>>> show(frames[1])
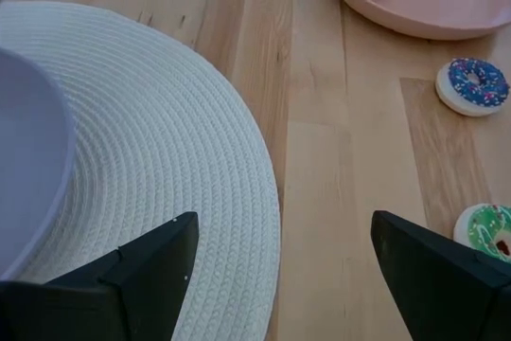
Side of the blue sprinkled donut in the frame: right.
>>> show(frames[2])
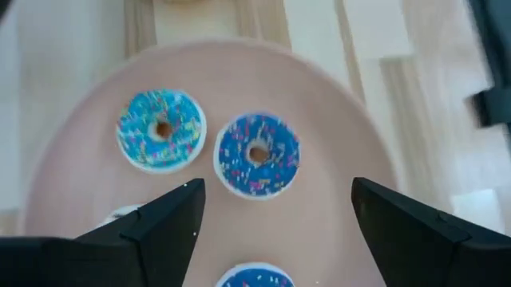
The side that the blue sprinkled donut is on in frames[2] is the left.
